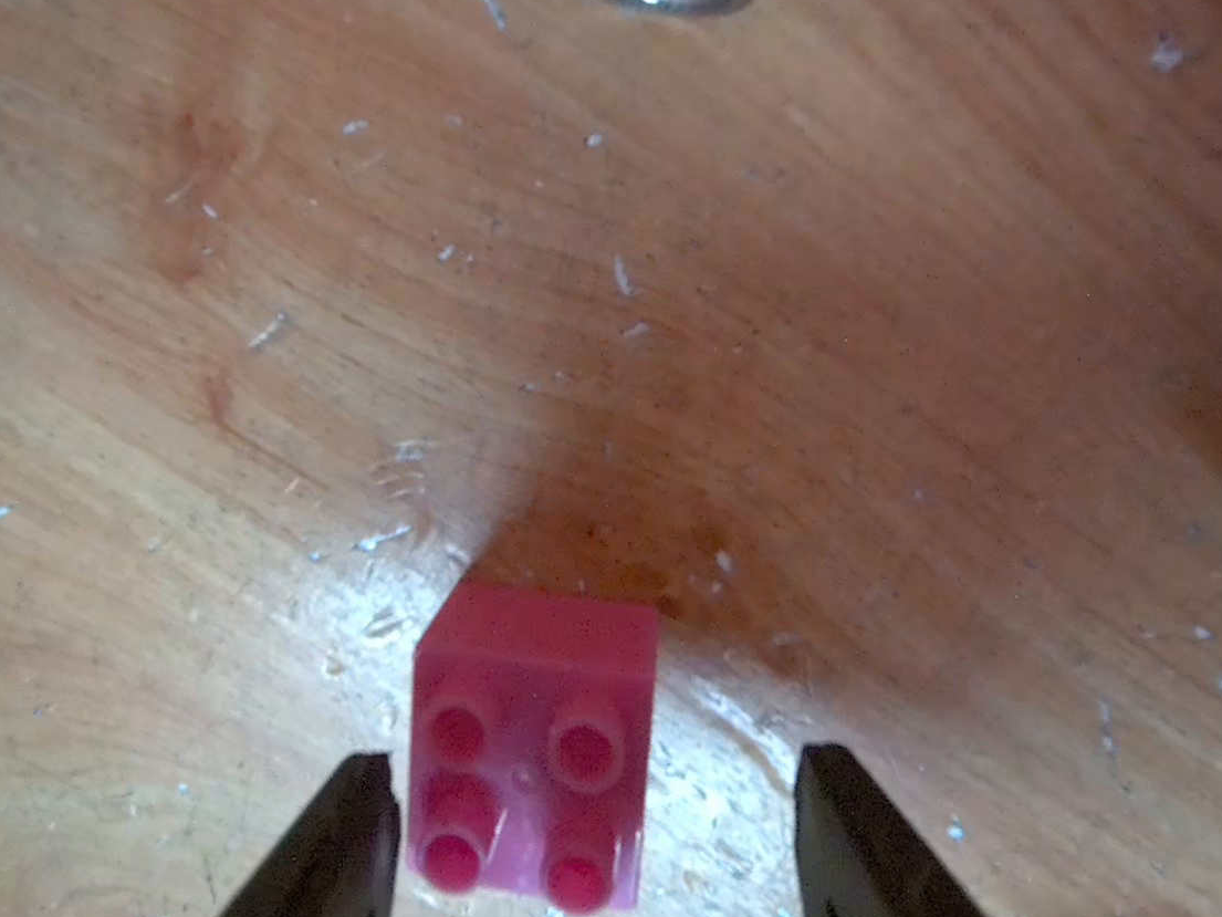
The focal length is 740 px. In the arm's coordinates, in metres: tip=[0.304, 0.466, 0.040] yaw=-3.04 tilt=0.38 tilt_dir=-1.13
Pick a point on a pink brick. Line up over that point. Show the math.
Pink brick: at (534, 752)
Going straight down, the gripper lands at: (599, 791)
Gap right in the image ≈ -0.007 m
Gap up in the image ≈ 0.007 m
Image right, in the arm's axes = (cos(yaw), sin(yaw)) = (cos(-3.04), sin(-3.04)) = (-0.995, -0.101)
Image up, in the arm's axes = (-sin(yaw), cos(yaw)) = (0.101, -0.995)
Move = gap right × image right + gap up × image up = -0.007 × (-0.995, -0.101) + 0.007 × (0.101, -0.995) = (0.008, -0.006) m
Target = tip + move = (0.304, 0.466) + (0.008, -0.006) = (0.312, 0.460) m
Length of the move = √(0.008² + (-0.006)²) = 0.010 m
Lined up before the move (within 0.02 m)? 0.010 < 0.02, so yes
